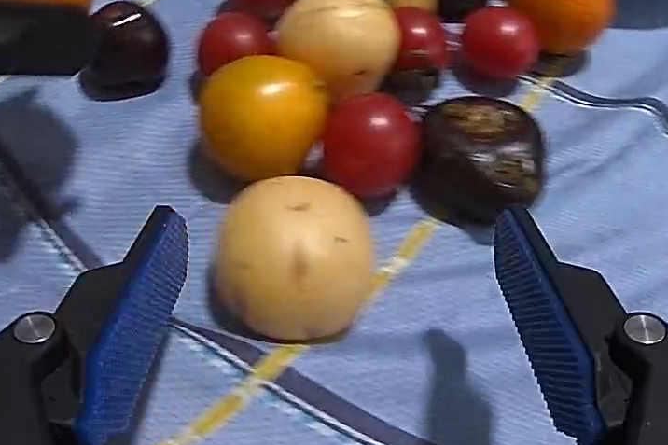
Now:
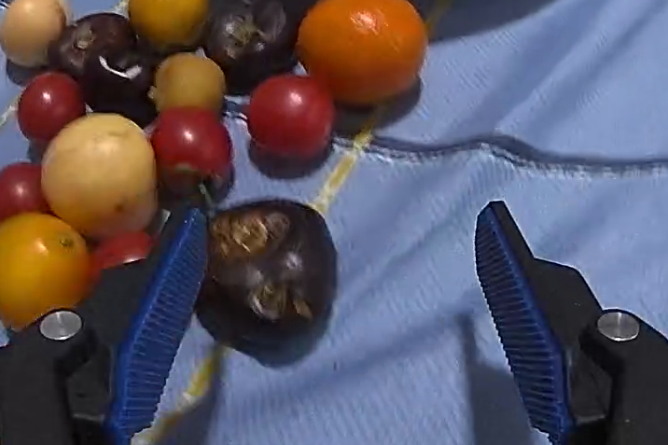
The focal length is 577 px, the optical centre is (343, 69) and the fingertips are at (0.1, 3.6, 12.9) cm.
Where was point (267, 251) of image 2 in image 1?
[501, 135]
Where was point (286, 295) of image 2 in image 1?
[519, 173]
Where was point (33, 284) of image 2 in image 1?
[280, 114]
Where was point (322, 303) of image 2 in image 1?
[540, 187]
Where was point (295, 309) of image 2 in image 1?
[525, 185]
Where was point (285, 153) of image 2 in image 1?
[494, 70]
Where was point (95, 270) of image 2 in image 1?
[341, 117]
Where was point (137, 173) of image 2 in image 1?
[384, 46]
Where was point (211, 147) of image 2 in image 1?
[436, 47]
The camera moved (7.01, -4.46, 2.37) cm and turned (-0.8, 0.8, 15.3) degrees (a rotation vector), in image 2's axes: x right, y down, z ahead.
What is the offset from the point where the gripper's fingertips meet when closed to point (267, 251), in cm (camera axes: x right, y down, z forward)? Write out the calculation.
In image 1: (501, 135)
Lens distortion: small
With the camera's turn undone = (501, 135) rotated by (0.8, -0.8, -15.3) degrees = (503, 84)
Parallax in x = 503 - 267 = 236 px
Pixels from centre = 503 - 343 = 160 px
Depth = (focal length * move right - pixels from centre * move ahead) / parallax = (577 * 7.01 - 160 * 2.37) / 236 = (4044.77 - 379.2) / 236 = 3665.57 / 236 = 15.5 cm
Right of the camera: about -2.1 cm
Down from the camera: about 5.1 cm
Offset = (right, down, depth) - fingertips = (-2.1, 5.1, 15.5) - (0.1, 3.6, 12.9) = (-2.2, 1.5, 2.6) cm
Is that point where the fingertips would close? no
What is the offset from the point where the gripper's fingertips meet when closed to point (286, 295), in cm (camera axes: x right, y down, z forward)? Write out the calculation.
In image 1: (519, 173)
Lens distortion: large, but it mostly cancels out here
With the camera's turn undone = (519, 173) rotated by (0.8, -0.8, -15.3) degrees = (530, 116)
Parallax in x = 530 - 286 = 244 px
Pixels from centre = 530 - 343 = 187 px
Depth = (focal length * move right - pixels from centre * move ahead) / parallax = (577 * 7.01 - 187 * 2.37) / 244 = (4044.77 - 443.19) / 244 = 3601.58 / 244 = 14.8 cm
Right of the camera: about -1.5 cm
Down from the camera: about 6.2 cm
Offset = (right, down, depth) - fingertips = (-1.5, 6.2, 14.8) - (0.1, 3.6, 12.9) = (-1.6, 2.6, 1.9) cm
Is that point where the fingertips would close? no
